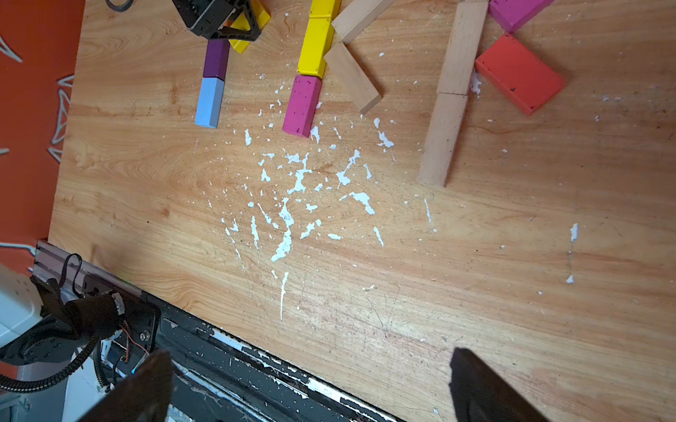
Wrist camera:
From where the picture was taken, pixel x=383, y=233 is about 29.8cm away.
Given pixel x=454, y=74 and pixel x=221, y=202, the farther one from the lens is pixel x=221, y=202.
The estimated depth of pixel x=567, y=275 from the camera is 24.4cm.
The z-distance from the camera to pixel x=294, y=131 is 32.6cm.
